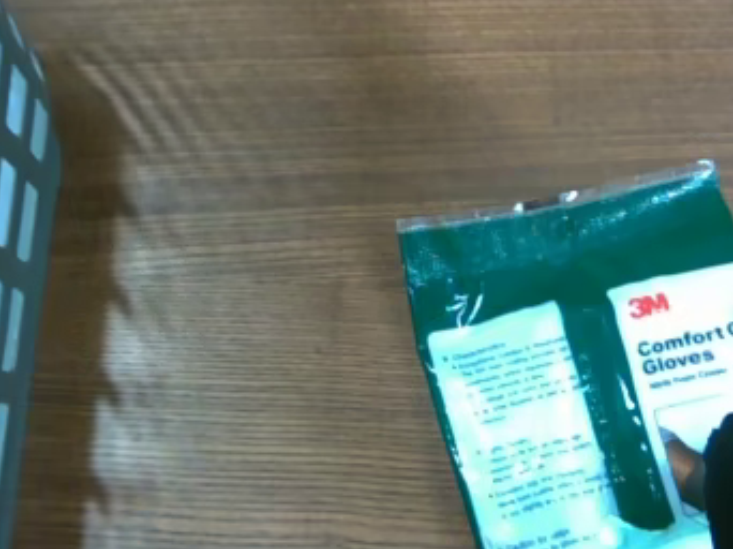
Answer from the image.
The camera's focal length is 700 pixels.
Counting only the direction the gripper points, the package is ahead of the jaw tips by 142 mm.
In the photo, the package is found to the right of the gripper.
